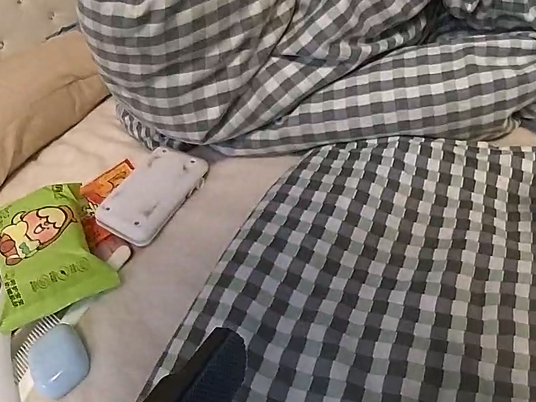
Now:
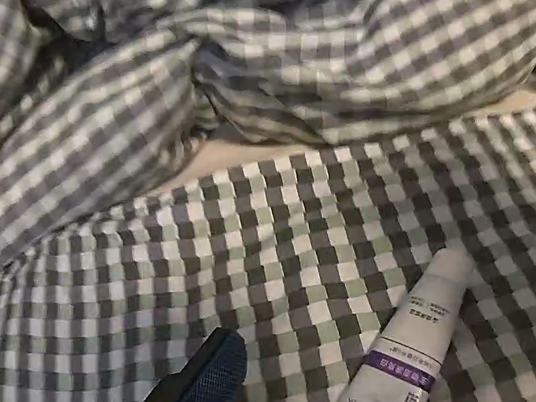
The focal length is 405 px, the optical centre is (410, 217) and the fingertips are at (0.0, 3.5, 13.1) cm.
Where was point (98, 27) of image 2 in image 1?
[471, 13]
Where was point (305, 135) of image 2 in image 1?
out of view
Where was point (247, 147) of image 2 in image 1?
out of view
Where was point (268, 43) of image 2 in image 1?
out of view
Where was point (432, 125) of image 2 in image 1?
out of view
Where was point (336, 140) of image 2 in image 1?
out of view
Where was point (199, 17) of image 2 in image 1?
out of view
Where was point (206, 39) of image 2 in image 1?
out of view
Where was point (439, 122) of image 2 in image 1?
out of view
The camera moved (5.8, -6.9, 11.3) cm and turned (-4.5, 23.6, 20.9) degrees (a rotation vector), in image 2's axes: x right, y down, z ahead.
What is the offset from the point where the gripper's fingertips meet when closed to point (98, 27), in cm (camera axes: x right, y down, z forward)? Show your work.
Same point in image 1: (471, 13)
Lens distortion: too large to triangulate
Estimated depth ≈ 18.3 cm
Right of the camera ≈ -20.4 cm
Down from the camera ≈ -12.4 cm
Offset = (right, down, depth) - fingertips = (-20.4, -12.4, 18.3) - (0.0, 3.5, 13.1) = (-20.4, -15.9, 5.2) cm
Between the fingers? no
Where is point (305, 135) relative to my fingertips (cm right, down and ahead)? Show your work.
Same point in image 1: out of view, so can't triangulate
Estimated depth ≈ 24.9 cm
Right of the camera ≈ -6.7 cm
Down from the camera ≈ -5.3 cm
Offset = (right, down, depth) - fingertips = (-6.7, -5.3, 24.9) - (0.0, 3.5, 13.1) = (-6.7, -8.8, 11.8) cm
Between the fingers? no
